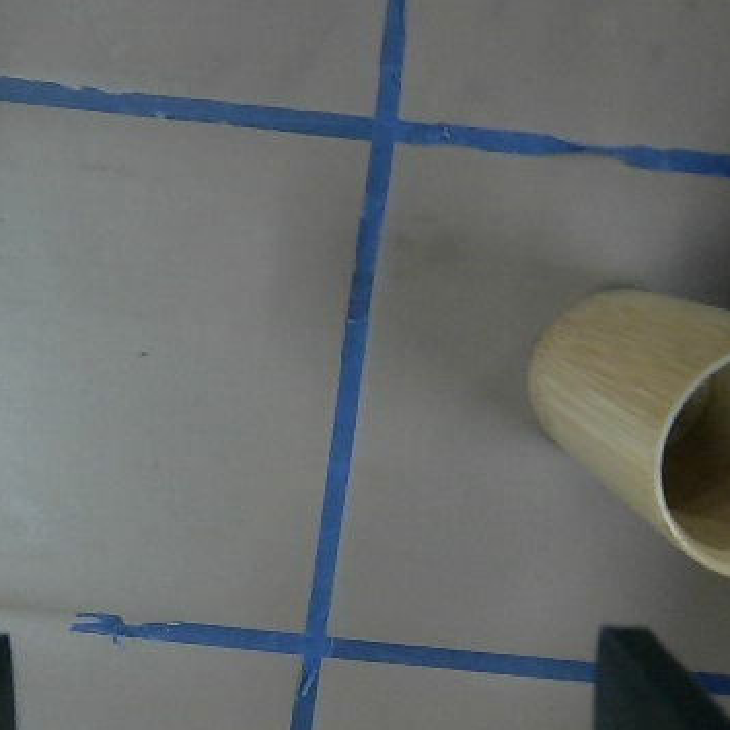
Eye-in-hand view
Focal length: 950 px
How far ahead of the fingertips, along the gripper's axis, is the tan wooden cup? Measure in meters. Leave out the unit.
0.243
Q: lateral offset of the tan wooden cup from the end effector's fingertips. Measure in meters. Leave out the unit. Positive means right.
+0.192
